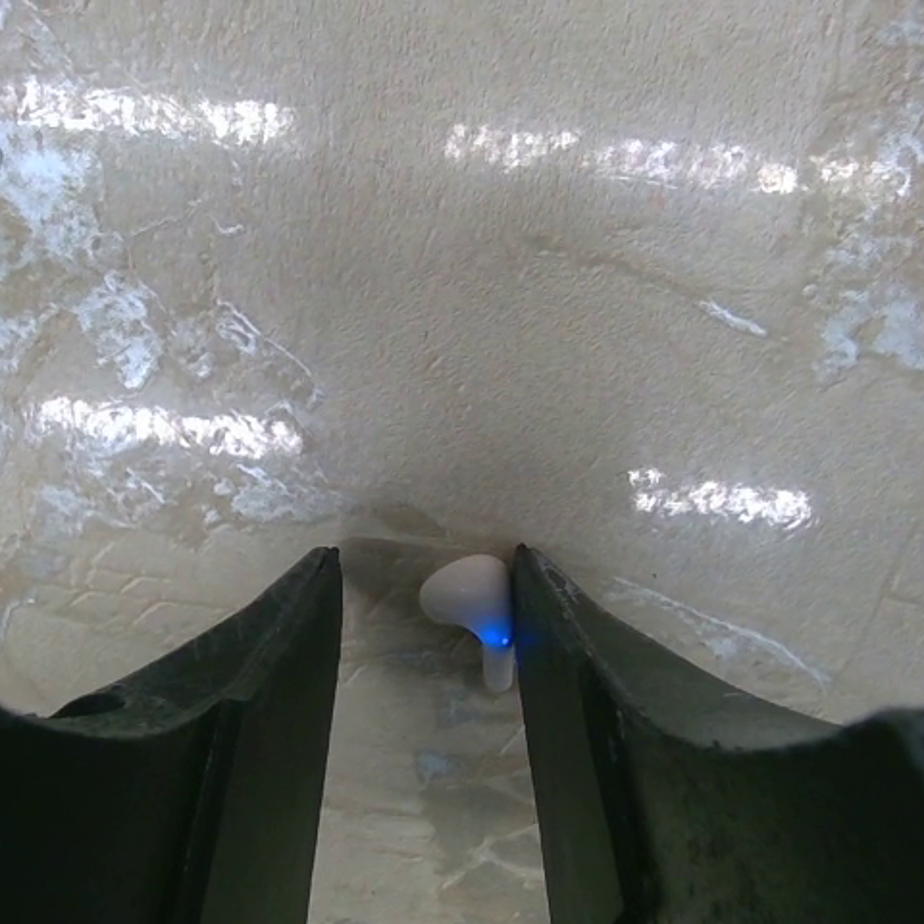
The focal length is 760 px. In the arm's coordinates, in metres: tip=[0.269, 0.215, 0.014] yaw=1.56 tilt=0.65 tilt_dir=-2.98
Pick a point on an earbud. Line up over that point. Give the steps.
Earbud: pixel (466, 595)
Spot straight below the gripper: (428, 557)
Error right in the image ≈ 0.008 m
Error up in the image ≈ -0.006 m
Image right, in the arm's axes = (cos(yaw), sin(yaw)) = (cos(1.56), sin(1.56)) = (0.011, 1.000)
Image up, in the arm's axes = (-sin(yaw), cos(yaw)) = (-1.000, 0.011)
Move = error right * image right + error up * image up = 0.008 * (0.011, 1.000) + (-0.006) * (-1.000, 0.011) = (0.006, 0.008) m
Target = tip + move = (0.269, 0.215) + (0.006, 0.008) = (0.275, 0.223) m
Distance to move = sqrt(0.006^2 + 0.008^2) = 0.010 m
Lined up before moving (within 0.02 m)? 0.010 < 0.02, so yes
